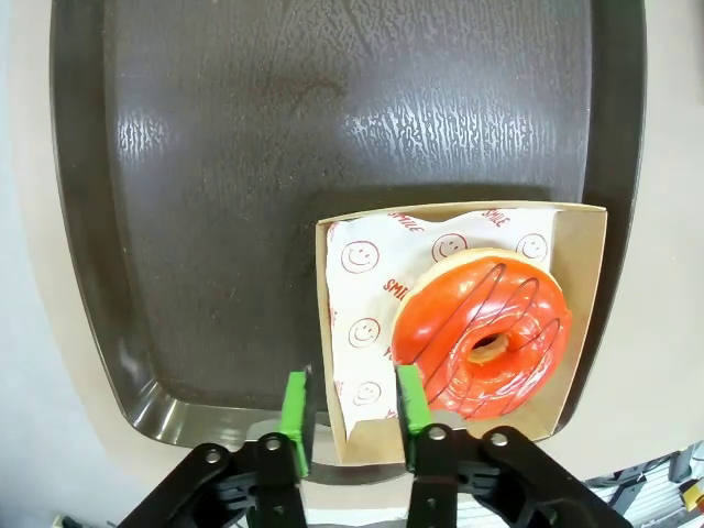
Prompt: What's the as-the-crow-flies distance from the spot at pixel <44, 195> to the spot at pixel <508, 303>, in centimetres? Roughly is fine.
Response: I get 26 cm.

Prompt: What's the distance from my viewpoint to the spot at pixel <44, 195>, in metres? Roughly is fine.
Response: It's 0.19 m away.

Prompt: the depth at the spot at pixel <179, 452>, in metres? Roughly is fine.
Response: About 0.26 m.

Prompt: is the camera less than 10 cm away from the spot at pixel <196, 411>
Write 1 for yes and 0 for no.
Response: 0

